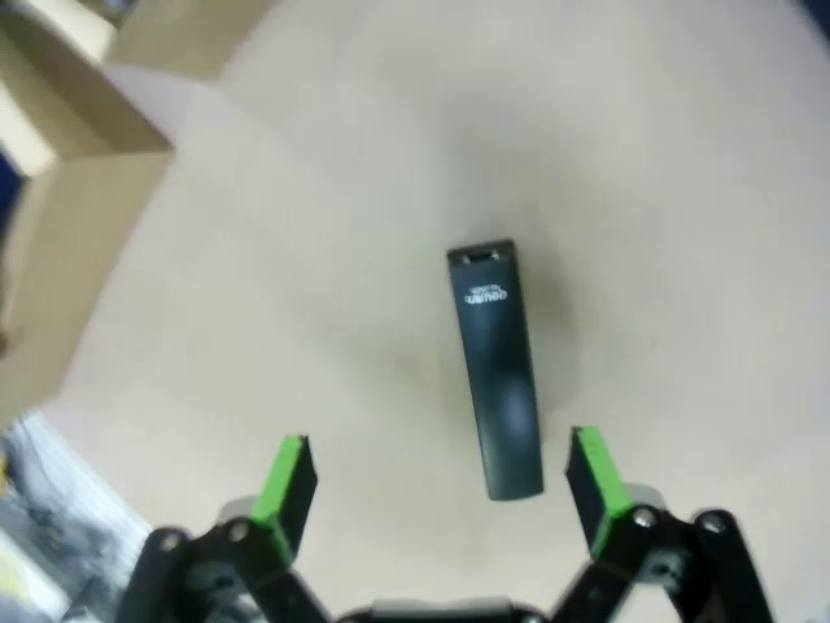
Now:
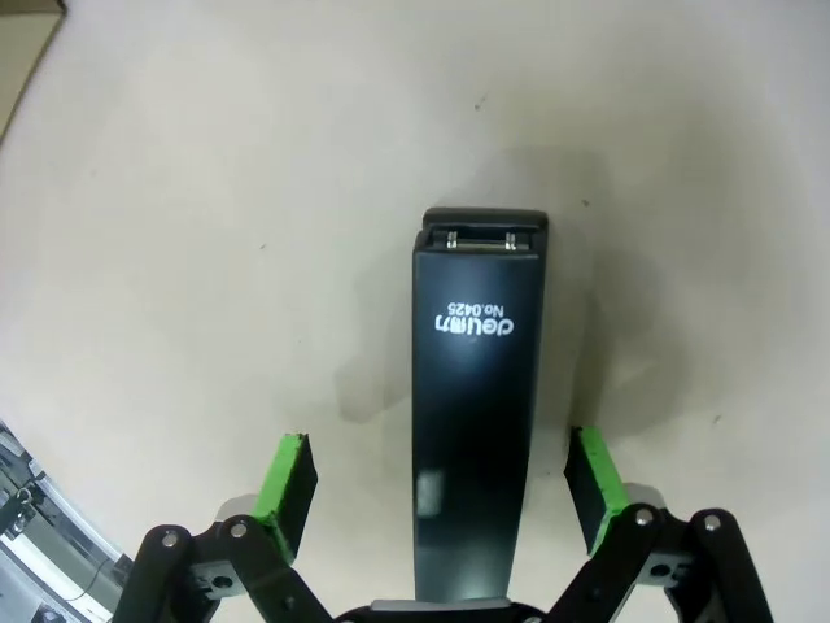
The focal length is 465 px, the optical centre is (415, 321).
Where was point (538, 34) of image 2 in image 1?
[487, 142]
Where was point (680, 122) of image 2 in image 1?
[573, 170]
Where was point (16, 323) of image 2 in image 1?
[131, 392]
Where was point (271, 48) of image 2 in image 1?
[339, 171]
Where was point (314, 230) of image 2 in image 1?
[381, 275]
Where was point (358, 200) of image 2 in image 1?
[405, 252]
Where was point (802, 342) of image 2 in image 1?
[693, 276]
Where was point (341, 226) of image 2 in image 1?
[398, 269]
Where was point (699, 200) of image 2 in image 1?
[596, 210]
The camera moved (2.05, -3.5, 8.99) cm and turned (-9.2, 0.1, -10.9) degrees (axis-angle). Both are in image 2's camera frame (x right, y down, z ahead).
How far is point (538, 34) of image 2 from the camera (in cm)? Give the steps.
Match in image 1: (487, 142)
Lens distortion: too large to triangulate
Depth by eye ≈ 9.7 cm
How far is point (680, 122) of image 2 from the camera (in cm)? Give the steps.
Match in image 1: (573, 170)
Lens distortion: too large to triangulate
Depth by eye ≈ 9.9 cm
